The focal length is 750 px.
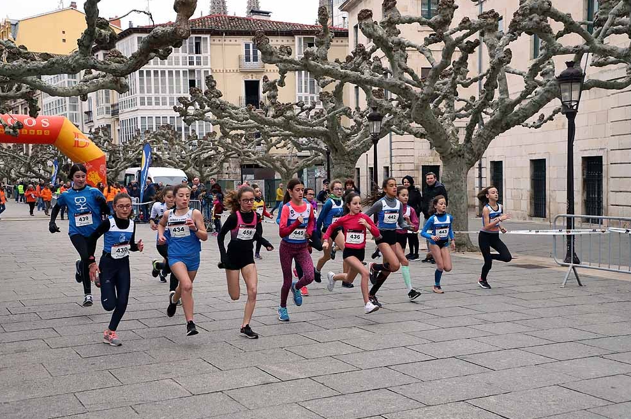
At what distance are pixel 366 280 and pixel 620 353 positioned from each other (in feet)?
9.68

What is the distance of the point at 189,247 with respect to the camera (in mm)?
7933

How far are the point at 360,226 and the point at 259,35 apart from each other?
6625 mm

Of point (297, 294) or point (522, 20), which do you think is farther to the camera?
point (522, 20)

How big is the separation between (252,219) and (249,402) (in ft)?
9.43

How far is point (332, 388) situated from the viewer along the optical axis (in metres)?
5.77

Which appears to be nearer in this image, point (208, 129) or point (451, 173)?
point (451, 173)

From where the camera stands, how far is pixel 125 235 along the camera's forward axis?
7819mm

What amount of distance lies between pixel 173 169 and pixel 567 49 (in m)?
29.2

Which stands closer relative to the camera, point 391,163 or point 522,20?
point 522,20

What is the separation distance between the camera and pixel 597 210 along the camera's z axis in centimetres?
2379

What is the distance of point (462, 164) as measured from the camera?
17.0 metres

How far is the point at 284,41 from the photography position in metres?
59.1

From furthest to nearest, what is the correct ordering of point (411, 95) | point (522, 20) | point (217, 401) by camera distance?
point (411, 95) → point (522, 20) → point (217, 401)

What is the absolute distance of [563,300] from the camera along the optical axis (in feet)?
32.6

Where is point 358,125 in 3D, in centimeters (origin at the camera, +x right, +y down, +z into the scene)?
(147, -290, 2569)

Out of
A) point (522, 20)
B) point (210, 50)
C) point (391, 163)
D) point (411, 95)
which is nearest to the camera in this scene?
point (522, 20)

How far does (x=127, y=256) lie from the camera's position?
304 inches

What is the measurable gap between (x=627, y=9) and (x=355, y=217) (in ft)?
26.9

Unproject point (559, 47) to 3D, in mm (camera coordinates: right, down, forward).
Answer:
(4458, -2957, 13603)

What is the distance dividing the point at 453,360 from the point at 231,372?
6.49 feet

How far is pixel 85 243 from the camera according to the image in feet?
31.5

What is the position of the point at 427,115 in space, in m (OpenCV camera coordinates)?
(2.35, -1.96, 15.57)
